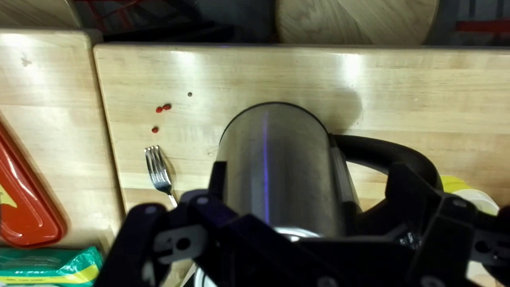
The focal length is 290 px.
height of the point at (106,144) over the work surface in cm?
Around 0.0 centimetres.
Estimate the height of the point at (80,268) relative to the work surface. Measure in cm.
Around 3.8 centimetres.
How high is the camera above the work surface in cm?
Around 35.9 centimetres.
